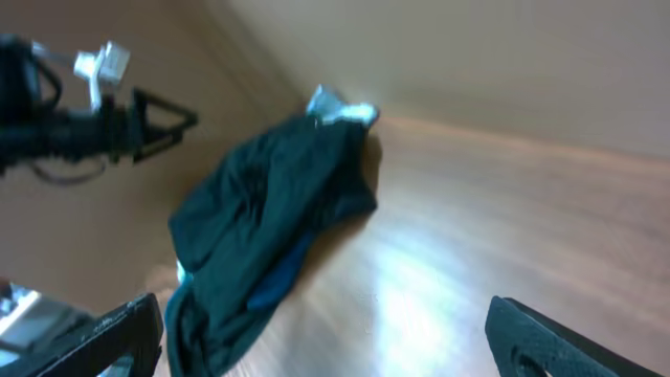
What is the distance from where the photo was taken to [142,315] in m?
0.09

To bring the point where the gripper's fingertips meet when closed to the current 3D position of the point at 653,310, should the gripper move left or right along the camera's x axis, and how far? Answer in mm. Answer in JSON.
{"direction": "right", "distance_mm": 284}

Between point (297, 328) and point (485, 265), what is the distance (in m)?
0.28

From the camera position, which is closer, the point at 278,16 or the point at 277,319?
the point at 277,319

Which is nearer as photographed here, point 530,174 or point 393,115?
point 530,174

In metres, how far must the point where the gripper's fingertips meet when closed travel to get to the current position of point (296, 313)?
0.46

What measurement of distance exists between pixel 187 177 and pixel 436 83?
64.0cm

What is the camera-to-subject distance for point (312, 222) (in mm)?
549

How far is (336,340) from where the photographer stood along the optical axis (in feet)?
1.49

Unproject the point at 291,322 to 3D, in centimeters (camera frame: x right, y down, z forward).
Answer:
(-6.2, 20.6, 51.7)

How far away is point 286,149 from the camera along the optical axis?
0.62 meters

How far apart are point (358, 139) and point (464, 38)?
27.7 centimetres

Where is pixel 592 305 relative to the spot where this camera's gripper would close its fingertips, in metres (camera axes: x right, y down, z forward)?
(0.250, 0.079, 0.228)

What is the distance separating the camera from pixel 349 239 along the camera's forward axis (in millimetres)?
556

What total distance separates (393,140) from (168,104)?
401 mm

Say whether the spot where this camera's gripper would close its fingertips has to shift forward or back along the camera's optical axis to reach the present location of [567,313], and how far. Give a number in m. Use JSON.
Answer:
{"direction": "forward", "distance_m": 0.235}

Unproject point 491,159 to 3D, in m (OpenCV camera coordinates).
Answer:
(0.233, -0.040, 0.494)

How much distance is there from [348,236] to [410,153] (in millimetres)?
184

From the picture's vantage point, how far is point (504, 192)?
450 millimetres

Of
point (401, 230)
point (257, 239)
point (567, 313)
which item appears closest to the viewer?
point (567, 313)

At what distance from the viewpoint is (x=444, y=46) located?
0.43 metres

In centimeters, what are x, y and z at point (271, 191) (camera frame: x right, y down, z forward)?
(-10.4, 0.7, 58.7)

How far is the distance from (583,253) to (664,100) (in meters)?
0.16

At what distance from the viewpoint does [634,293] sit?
31.1 centimetres

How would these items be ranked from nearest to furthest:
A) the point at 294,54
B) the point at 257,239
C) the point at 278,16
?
the point at 257,239
the point at 278,16
the point at 294,54

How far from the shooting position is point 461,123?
1.833ft

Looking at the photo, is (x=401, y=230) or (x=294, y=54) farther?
(x=294, y=54)
